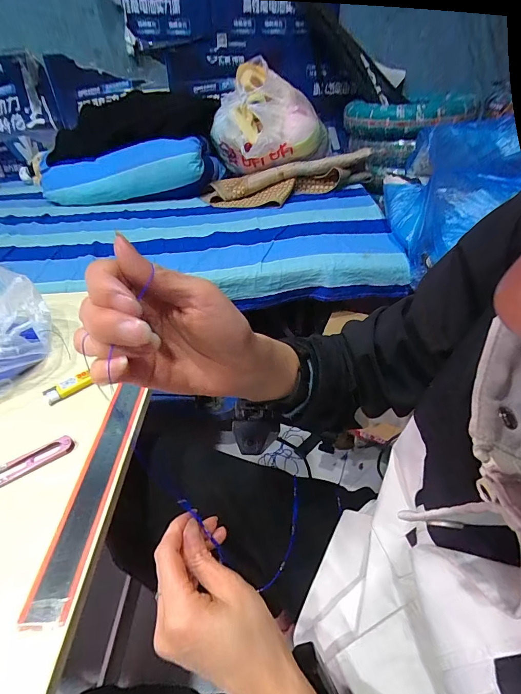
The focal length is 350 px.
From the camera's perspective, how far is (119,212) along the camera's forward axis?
1056mm

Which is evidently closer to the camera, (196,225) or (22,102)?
(196,225)

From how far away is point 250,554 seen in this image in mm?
417

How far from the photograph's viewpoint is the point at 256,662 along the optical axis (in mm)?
213

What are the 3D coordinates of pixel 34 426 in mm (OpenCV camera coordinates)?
(-249, 87, 386)

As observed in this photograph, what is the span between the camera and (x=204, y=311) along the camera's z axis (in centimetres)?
20.4

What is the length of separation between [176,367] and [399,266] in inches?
24.89

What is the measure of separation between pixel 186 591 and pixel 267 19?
1.553 m

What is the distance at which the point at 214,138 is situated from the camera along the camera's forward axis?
1101 millimetres

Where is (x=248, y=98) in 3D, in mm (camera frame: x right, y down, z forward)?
(-35, -754, 1063)

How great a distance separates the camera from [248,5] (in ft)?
3.811

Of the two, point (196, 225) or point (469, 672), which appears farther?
point (196, 225)

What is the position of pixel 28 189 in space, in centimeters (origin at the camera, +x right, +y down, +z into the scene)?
(-81.6, -55.2, 123.3)

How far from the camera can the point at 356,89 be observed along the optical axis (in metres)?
1.291

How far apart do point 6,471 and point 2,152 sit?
158.1 cm

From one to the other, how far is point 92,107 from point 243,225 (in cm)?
90.3

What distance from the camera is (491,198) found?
2.114 ft

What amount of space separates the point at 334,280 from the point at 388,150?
613 millimetres

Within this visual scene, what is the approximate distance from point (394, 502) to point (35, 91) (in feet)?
5.722

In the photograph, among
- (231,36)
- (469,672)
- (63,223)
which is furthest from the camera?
(231,36)

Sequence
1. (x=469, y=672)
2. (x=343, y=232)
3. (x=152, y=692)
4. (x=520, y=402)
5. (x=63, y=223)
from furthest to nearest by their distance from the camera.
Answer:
(x=63, y=223) → (x=343, y=232) → (x=152, y=692) → (x=469, y=672) → (x=520, y=402)

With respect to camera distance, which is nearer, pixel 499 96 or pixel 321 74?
pixel 499 96

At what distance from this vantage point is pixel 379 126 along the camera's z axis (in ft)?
3.359
